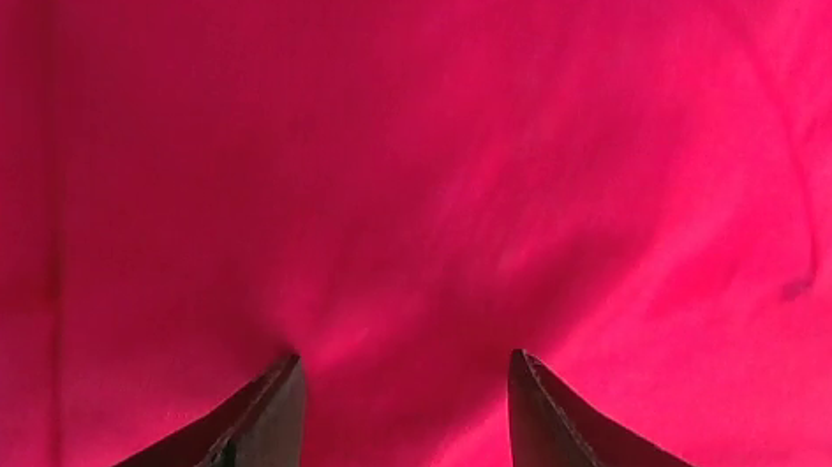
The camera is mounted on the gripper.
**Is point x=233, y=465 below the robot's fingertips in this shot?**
Yes.

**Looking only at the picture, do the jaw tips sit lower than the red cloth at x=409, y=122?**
Yes.

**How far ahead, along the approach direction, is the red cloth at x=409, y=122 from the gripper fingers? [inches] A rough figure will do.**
It's 1 in.

